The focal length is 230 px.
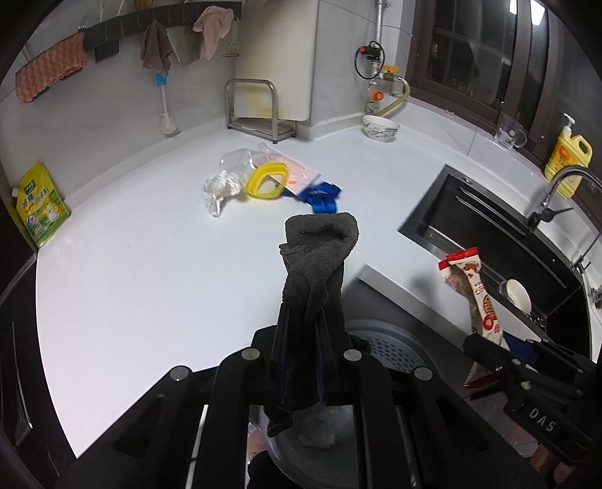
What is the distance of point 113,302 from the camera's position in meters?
0.226

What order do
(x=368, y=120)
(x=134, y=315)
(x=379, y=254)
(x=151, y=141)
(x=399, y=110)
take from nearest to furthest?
(x=134, y=315), (x=379, y=254), (x=151, y=141), (x=368, y=120), (x=399, y=110)

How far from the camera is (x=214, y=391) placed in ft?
0.184

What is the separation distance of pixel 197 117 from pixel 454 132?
0.777 metres

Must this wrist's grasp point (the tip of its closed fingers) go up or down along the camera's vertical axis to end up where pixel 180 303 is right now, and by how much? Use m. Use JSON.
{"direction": "down", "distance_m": 0.026}

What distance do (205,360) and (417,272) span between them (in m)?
0.285

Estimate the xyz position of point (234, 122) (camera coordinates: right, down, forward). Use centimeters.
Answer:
(-20.1, -39.1, 59.7)

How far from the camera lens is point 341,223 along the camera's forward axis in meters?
0.133

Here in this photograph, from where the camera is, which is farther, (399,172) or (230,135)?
(230,135)

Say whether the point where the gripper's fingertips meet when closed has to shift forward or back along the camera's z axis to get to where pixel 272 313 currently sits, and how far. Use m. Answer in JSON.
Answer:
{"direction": "forward", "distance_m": 0.113}

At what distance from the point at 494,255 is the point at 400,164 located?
416 mm

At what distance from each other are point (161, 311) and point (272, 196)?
0.800 ft

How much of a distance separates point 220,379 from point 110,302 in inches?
11.21

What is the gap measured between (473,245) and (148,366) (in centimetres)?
80.9

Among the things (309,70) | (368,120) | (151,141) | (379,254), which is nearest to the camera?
(379,254)

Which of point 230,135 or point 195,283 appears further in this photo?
point 230,135

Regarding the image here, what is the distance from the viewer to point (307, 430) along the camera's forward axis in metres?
0.367

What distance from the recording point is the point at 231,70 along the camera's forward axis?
489 millimetres

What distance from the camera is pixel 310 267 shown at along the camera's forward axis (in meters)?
0.112

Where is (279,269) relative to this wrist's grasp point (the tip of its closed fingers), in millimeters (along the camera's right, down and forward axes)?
(-27, -13, 153)

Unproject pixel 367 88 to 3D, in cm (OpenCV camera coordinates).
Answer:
(22.8, -56.3, 62.2)

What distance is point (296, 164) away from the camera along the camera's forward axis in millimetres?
384

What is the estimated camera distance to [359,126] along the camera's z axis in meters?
0.687

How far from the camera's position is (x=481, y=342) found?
0.116 metres

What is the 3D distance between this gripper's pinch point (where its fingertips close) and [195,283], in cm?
18.4

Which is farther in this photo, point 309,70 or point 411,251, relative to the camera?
point 309,70

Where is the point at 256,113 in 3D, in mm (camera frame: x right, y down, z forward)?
(-118, -364, 518)
